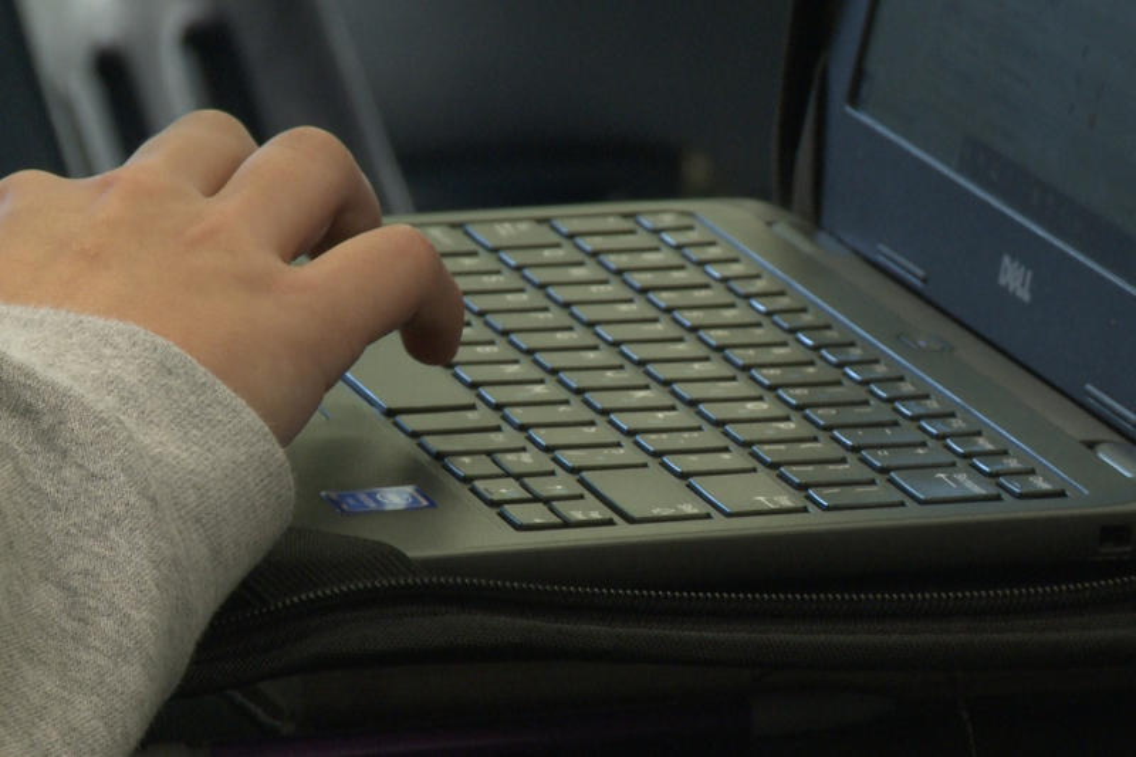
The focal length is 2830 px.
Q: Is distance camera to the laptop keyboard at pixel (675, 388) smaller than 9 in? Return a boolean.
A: false
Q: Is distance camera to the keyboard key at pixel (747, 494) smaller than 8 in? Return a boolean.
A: false
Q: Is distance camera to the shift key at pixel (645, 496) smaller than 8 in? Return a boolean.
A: false
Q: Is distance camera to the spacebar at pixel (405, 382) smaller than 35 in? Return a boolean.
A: true
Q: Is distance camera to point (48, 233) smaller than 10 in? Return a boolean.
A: false
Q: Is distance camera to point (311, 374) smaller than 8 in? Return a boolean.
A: false
